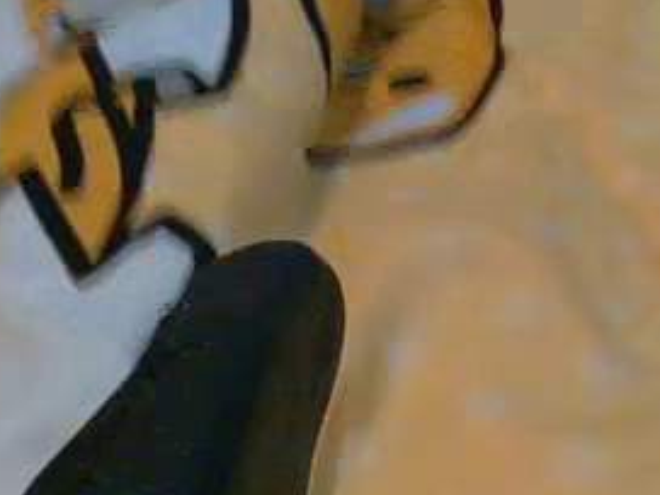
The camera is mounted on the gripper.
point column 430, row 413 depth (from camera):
24 centimetres
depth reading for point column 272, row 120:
28 centimetres
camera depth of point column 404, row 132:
32 centimetres
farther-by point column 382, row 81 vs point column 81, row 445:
28 centimetres
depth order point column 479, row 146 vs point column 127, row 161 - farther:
point column 479, row 146
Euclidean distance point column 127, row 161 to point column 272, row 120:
4 centimetres
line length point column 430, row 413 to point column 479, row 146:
11 centimetres
